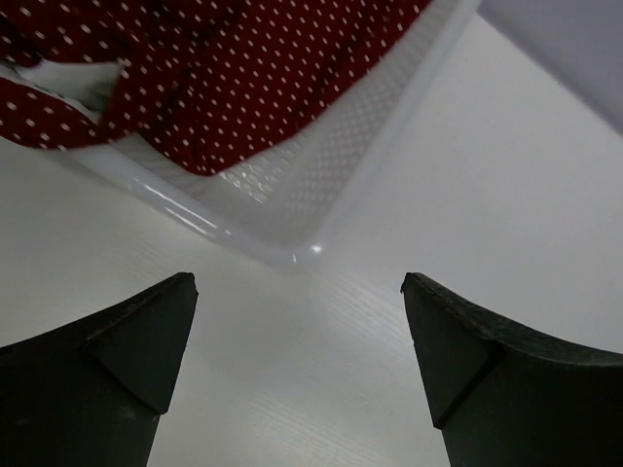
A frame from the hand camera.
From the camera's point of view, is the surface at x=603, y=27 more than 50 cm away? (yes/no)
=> no
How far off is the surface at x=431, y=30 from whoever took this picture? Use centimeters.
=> 28.4 cm
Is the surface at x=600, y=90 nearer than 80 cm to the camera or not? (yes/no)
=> yes
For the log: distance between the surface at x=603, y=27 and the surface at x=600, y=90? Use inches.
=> 3.0 in
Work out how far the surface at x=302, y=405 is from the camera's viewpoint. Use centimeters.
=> 35.0 cm
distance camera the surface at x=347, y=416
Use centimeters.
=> 35.9 cm
